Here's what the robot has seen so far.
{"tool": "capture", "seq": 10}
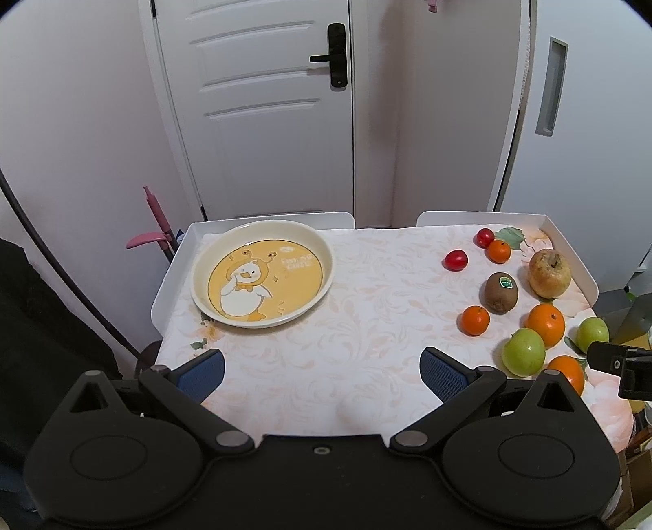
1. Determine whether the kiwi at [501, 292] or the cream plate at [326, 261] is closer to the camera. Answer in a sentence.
I'd say the kiwi.
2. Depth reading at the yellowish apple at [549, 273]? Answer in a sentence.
I'd estimate 13.4 inches.
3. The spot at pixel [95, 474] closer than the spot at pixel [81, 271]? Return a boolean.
True
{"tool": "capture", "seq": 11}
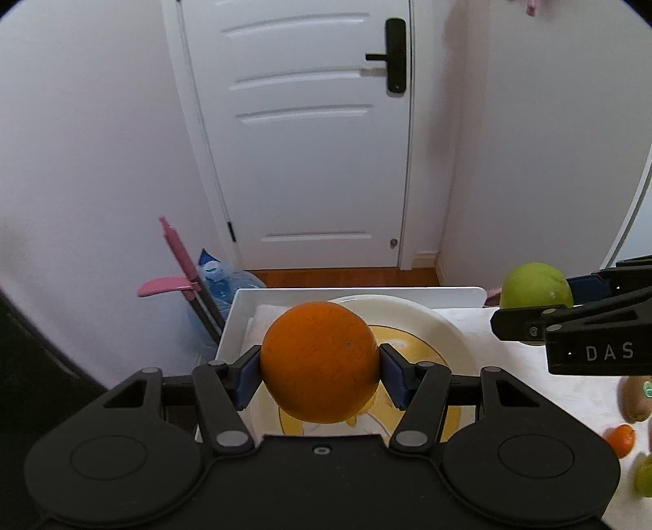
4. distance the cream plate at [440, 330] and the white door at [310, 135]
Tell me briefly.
37.4 inches or so.
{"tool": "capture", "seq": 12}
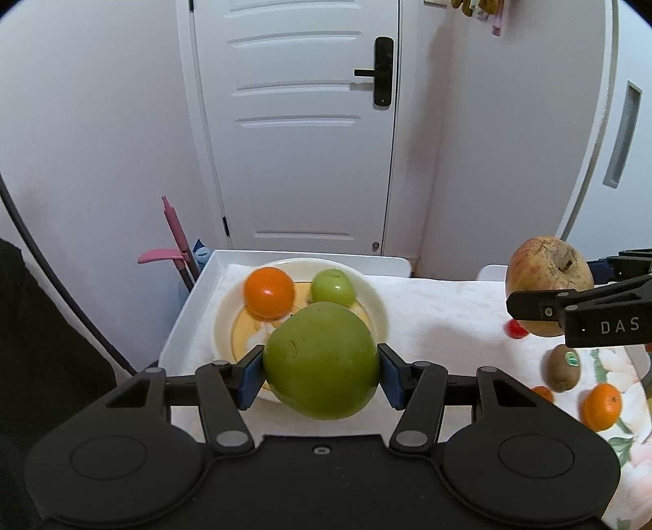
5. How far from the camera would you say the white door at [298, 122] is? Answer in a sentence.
The depth is 42.3 inches.
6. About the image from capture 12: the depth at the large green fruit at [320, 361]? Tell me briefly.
Roughly 4.6 inches from the viewpoint.
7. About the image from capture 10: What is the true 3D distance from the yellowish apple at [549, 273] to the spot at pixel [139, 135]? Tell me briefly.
roughly 51.1 inches
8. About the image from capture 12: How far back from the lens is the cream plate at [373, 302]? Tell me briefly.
Somewhere near 14.1 inches.
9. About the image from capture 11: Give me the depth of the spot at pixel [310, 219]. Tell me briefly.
Maybe 50.7 inches.
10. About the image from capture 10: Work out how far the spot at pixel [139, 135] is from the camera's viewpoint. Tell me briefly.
Roughly 36.1 inches from the viewpoint.
